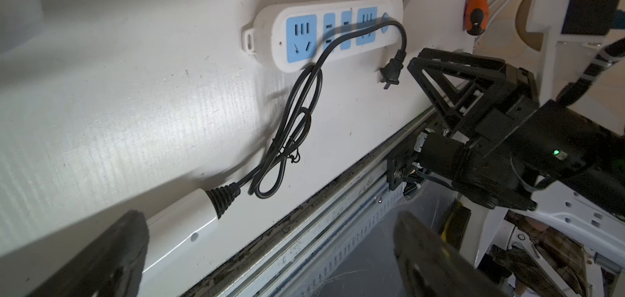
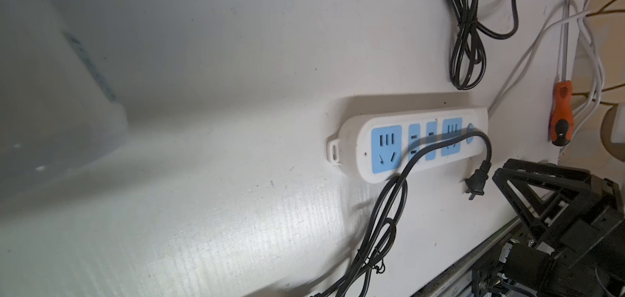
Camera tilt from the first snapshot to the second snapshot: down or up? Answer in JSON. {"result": "up"}
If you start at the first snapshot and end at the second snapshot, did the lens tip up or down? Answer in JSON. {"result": "up"}
